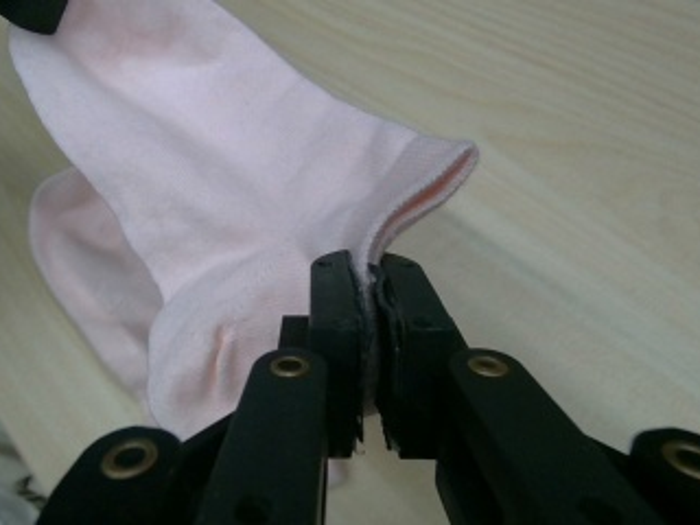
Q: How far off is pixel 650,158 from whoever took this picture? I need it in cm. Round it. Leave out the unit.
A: 21
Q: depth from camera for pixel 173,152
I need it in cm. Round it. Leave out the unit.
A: 14
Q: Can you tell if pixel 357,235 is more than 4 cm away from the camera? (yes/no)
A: Yes
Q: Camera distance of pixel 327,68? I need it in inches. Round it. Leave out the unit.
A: 10
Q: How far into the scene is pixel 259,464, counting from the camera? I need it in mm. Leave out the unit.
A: 52
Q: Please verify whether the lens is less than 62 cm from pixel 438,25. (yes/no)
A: Yes
